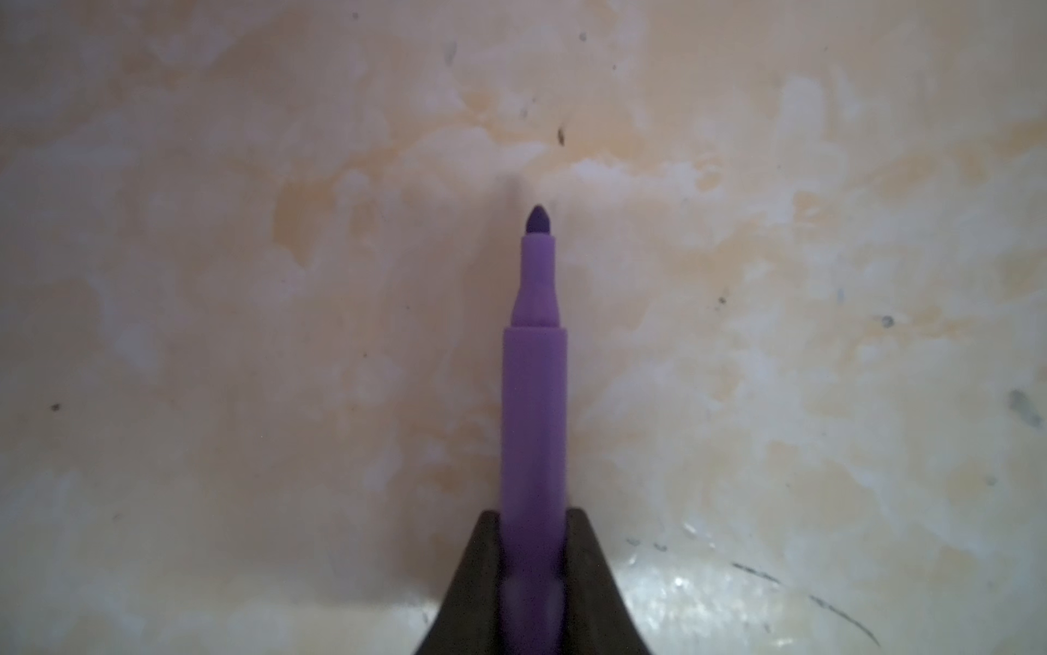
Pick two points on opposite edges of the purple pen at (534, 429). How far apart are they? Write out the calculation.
Physical size ≈ 1.4 cm
Edges: (501, 429), (565, 430)
Apparent size = sqrt((565 - 501)^2 + (430 - 429)^2) = 64 px
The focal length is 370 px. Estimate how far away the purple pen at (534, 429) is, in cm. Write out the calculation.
Depth = focal length * physical size / apparent size = 370 * 1.4 / 64 = 8.1 cm
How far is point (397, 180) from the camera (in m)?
0.095
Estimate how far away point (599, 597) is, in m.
0.066
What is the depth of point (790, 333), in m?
0.098
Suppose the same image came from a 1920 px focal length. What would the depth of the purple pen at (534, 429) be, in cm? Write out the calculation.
Depth = focal length * physical size / apparent size = 1920 * 1.4 / 64 = 42.0 cm
